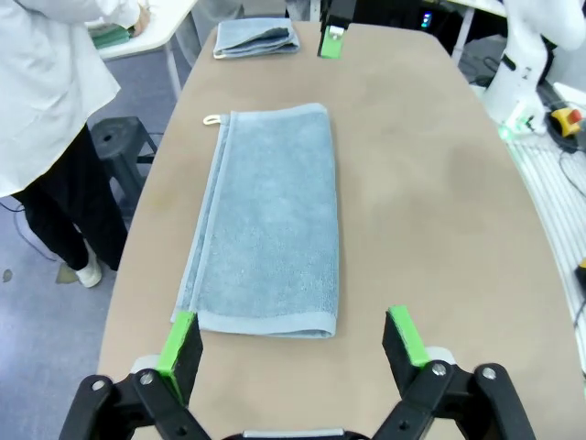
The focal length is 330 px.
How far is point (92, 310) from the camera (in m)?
1.222
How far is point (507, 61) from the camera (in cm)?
62.3
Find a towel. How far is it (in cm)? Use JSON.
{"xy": [265, 220], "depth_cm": 40.8}
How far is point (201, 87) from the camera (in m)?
0.586
